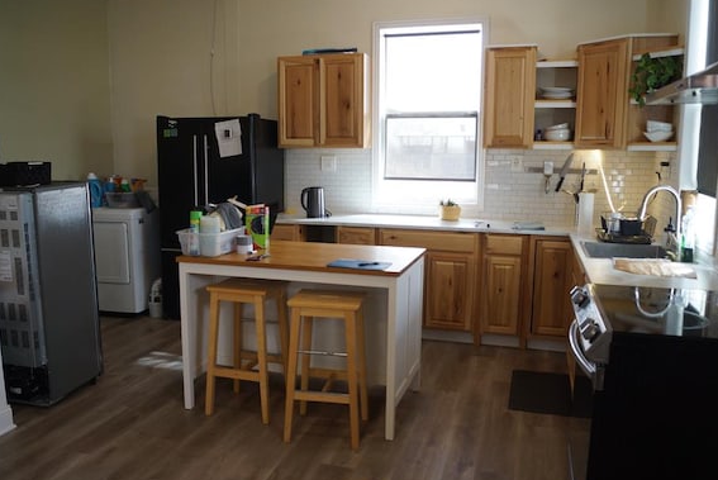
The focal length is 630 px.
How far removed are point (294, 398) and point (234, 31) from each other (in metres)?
3.59

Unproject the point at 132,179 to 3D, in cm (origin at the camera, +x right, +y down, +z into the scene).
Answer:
(-209, -56, 578)

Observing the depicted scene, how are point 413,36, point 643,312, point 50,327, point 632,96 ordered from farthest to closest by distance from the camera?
1. point 413,36
2. point 632,96
3. point 50,327
4. point 643,312

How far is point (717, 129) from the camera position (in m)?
3.29

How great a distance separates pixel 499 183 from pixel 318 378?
89.9 inches

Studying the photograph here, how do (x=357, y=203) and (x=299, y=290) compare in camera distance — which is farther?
(x=357, y=203)

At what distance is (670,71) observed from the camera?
3.85 meters

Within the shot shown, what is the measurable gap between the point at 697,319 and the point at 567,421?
1.41 meters

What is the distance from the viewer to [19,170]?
3270mm

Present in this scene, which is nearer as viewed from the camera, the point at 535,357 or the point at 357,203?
the point at 535,357

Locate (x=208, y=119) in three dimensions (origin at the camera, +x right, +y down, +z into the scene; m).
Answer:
(-1.17, -0.93, 4.88)

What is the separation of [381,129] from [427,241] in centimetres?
114

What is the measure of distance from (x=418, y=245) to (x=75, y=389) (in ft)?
7.98

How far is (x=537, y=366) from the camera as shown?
4149 mm

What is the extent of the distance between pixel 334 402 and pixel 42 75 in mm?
3785

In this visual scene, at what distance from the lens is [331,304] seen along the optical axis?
295 cm

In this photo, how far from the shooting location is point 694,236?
337cm

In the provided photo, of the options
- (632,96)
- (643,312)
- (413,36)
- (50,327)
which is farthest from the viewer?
(413,36)

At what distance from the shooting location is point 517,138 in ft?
14.8

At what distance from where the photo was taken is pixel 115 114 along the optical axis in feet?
19.2

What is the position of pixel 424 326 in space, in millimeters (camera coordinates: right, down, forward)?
(482, 632, 4654)

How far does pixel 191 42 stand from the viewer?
18.2ft

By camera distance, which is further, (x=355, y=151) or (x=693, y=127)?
(x=355, y=151)
